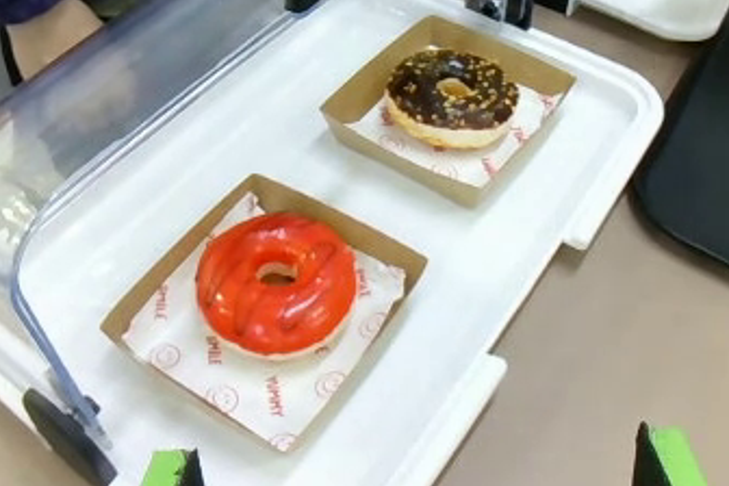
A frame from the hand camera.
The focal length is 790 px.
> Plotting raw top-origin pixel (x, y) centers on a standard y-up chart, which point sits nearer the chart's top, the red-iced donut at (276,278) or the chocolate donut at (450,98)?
The red-iced donut
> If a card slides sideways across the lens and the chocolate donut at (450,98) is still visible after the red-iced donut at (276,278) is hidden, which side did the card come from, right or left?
Left
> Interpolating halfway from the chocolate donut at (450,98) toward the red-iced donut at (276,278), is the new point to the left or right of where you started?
Left
